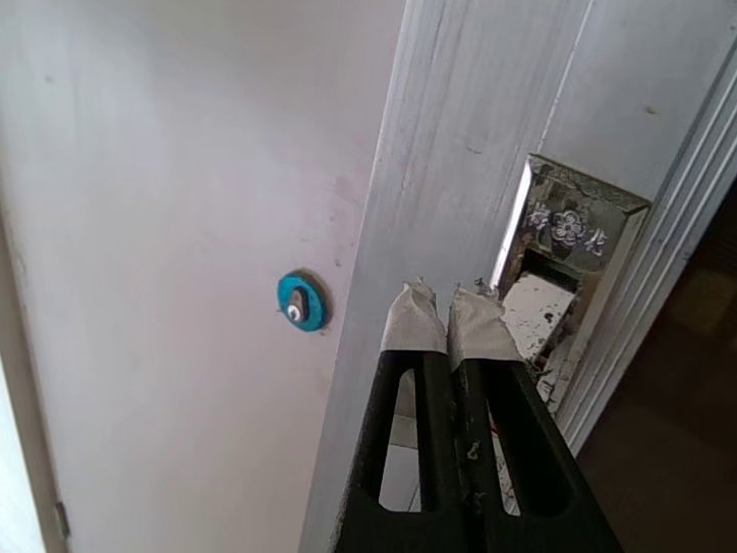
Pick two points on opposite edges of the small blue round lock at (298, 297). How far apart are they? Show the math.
True size ≈ 5.0 cm
Endpoints: (287, 275), (316, 329)
Size in the image = √((316 - 287)² + (329 - 275)²) = 61 px
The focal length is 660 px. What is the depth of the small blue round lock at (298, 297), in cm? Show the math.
Distance from the camera = focal length × true size / size in the image = 660 × 5.0 / 61 = 54.1 cm
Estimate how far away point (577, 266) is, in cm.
15.7
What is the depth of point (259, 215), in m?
0.538
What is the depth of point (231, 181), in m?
0.540
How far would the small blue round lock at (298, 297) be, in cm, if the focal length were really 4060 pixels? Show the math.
Distance from the camera = focal length × true size / size in the image = 4060 × 5.0 / 61 = 332.8 cm
